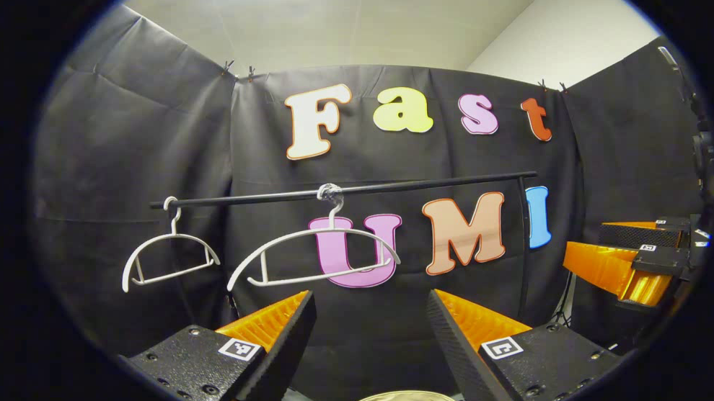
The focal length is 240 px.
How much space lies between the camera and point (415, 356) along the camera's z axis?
0.657m

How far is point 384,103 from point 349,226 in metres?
0.532

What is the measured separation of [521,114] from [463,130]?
0.368 m

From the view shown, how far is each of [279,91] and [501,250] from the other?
44.52 inches

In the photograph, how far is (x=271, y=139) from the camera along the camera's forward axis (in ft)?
2.652

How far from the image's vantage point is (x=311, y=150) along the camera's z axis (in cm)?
78.5

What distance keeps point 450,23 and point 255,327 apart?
2.519 m

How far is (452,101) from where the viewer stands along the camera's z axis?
31.21 inches

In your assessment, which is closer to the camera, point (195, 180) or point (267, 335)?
point (267, 335)

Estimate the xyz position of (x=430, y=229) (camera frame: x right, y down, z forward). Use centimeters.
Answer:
(23.7, 10.9, 71.8)

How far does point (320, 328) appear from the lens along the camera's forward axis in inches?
26.73

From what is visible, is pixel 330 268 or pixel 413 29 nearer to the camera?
pixel 330 268

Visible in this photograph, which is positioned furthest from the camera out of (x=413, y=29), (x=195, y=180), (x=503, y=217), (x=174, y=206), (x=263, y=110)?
(x=413, y=29)

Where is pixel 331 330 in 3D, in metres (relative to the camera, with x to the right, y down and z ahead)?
(-0.096, 0.513, 0.678)

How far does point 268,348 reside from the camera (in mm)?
86

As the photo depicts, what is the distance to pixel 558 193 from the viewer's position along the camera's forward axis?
0.669m

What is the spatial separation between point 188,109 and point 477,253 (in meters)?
1.135

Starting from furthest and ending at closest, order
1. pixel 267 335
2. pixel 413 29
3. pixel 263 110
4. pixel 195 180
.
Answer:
pixel 413 29
pixel 263 110
pixel 195 180
pixel 267 335

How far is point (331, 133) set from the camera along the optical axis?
790 millimetres

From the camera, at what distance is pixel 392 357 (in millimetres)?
658

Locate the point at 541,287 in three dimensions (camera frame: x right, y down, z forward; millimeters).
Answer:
(707, 406, 625)

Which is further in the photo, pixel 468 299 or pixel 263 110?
pixel 263 110

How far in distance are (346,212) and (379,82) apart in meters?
0.605
